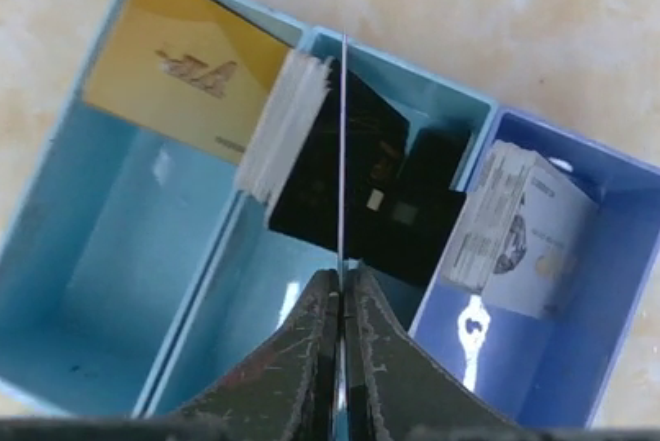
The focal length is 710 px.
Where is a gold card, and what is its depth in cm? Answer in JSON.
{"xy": [185, 68], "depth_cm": 27.1}
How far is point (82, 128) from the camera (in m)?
0.278
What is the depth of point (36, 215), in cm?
27.0
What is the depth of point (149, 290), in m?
0.327
